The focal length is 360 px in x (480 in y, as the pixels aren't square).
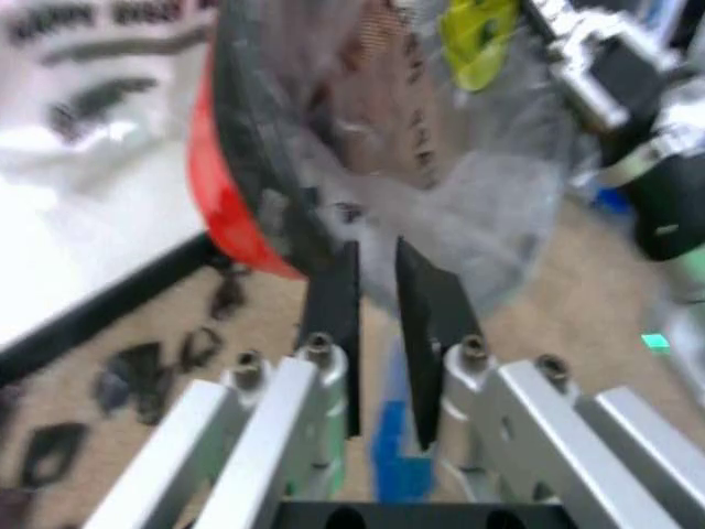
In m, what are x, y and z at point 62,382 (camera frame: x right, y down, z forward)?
(-0.380, 0.113, 0.462)

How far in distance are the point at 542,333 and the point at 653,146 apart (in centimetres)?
41.0

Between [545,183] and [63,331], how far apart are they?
0.572 m

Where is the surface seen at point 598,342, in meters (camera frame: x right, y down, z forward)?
(0.408, 0.092, 0.586)

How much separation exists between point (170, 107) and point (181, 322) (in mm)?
239

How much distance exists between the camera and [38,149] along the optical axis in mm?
343

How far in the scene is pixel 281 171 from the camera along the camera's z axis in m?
0.159

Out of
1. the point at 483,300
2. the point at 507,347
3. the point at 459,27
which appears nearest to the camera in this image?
the point at 483,300

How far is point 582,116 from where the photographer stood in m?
0.234

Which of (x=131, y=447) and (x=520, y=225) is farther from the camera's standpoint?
(x=131, y=447)

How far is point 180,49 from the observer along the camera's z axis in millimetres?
379

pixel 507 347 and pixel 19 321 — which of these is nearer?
pixel 19 321

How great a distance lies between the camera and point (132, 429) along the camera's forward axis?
1.455 ft

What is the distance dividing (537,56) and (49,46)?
1.396 feet

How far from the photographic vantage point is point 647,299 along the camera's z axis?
2.120 ft

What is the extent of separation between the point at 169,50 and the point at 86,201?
173mm

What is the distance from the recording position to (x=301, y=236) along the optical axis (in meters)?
0.172

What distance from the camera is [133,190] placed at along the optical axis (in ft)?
1.488

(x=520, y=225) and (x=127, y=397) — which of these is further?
(x=127, y=397)

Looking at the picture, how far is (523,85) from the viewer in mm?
259

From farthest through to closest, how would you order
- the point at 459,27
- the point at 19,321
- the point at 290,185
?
the point at 19,321, the point at 459,27, the point at 290,185

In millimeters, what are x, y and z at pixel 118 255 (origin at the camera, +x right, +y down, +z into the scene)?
(-317, -13, 479)

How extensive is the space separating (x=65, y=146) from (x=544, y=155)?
0.443 metres
